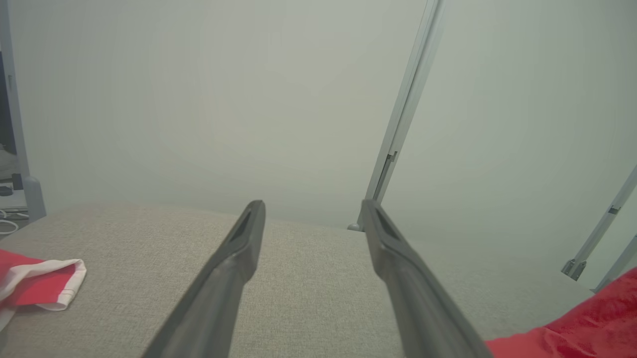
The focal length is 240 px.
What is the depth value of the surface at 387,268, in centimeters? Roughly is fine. 8
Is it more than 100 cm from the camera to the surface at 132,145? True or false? false
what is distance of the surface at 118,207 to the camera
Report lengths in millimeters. 394
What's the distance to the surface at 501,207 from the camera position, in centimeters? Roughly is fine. 85
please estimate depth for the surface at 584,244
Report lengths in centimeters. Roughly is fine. 98
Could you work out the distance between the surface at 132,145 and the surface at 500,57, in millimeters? 1024
